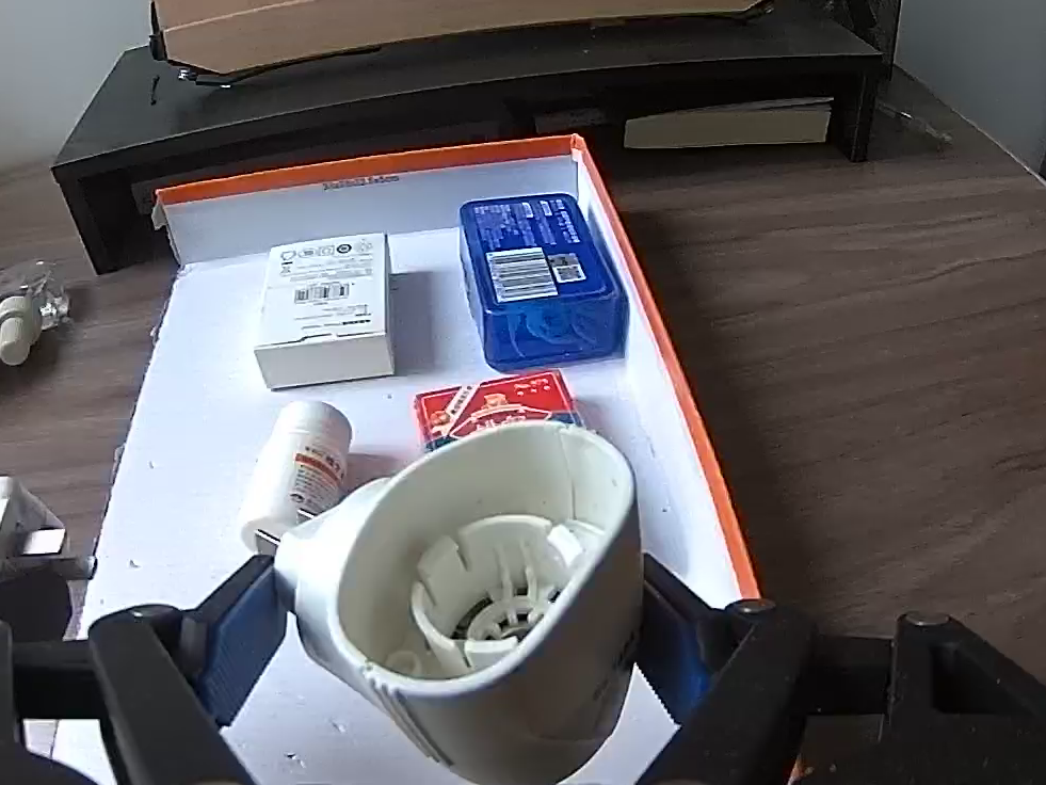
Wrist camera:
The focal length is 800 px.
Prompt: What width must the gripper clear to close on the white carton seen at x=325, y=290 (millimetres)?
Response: 58

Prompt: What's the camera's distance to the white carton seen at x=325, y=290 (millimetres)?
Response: 358

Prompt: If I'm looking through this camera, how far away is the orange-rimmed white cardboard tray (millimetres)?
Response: 349

